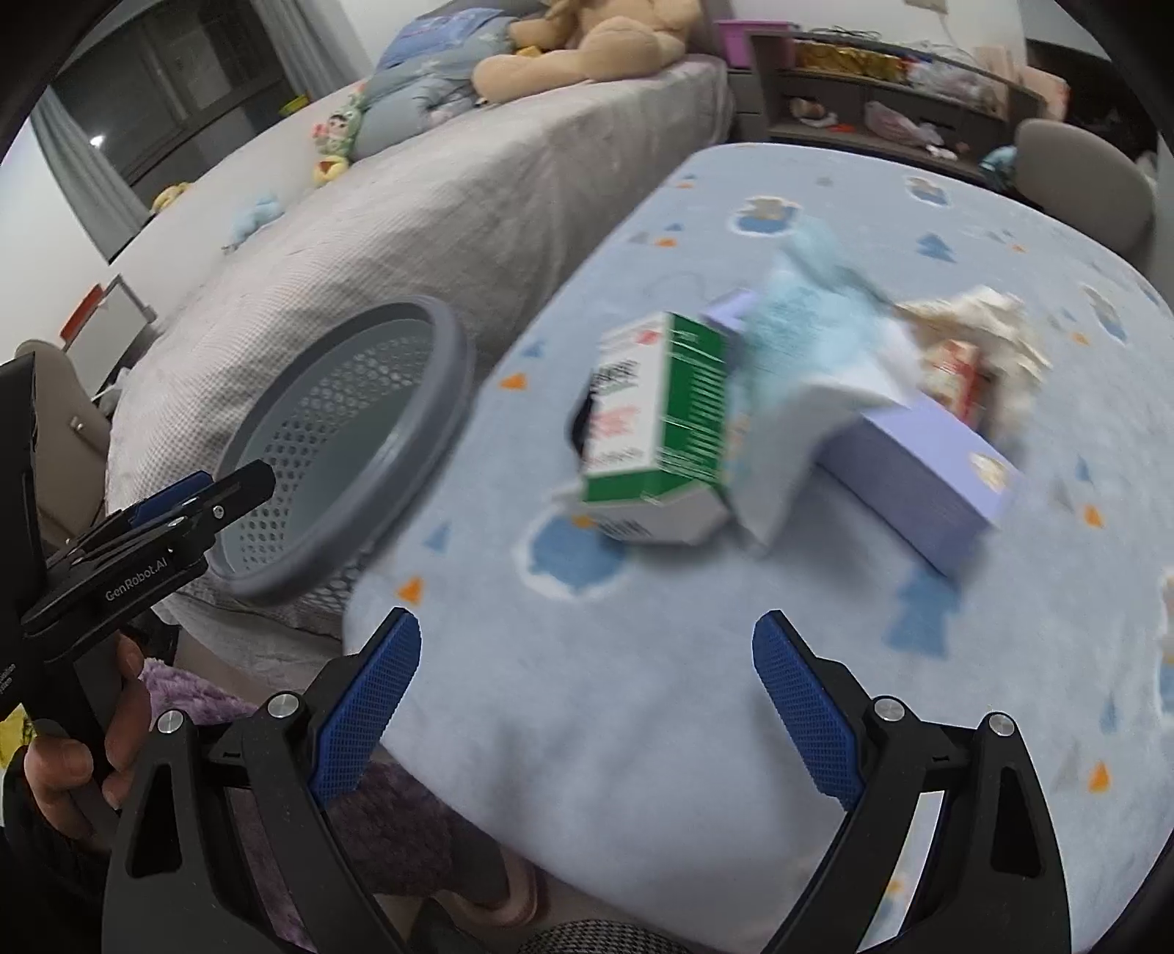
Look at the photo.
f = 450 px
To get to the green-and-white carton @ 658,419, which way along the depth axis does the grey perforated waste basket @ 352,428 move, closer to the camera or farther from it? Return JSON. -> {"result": "closer"}
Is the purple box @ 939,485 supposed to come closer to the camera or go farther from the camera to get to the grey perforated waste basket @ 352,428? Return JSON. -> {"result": "farther"}
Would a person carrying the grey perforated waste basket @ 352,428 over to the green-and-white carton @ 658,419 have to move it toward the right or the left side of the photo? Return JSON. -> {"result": "right"}
